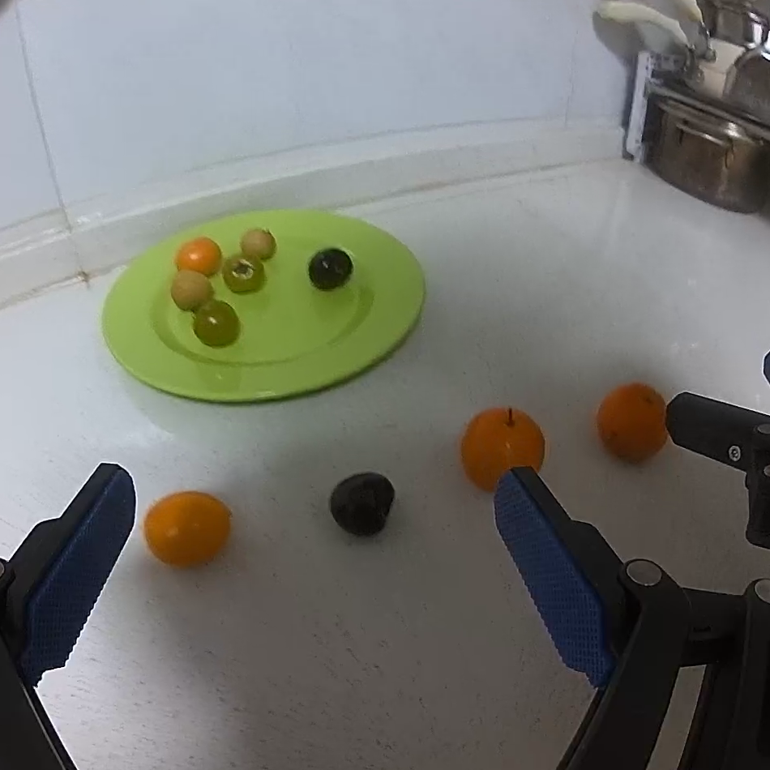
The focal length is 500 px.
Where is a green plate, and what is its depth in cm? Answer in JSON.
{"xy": [312, 352], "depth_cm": 29.5}
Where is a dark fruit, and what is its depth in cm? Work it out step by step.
Position in the image: (362, 502)
Endpoints: (331, 491), (390, 513)
Apparent size = √((390 − 331)² + (513 − 491)²) = 63 px
Real size ≈ 2.6 cm
Distance = focal length × real size / apparent size = 500 × 2.6 / 63 = 20.6 cm
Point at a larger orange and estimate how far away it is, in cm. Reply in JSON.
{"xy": [632, 422], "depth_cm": 20.6}
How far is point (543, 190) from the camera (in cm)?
49.3
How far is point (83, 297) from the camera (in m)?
0.375
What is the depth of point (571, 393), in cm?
26.2
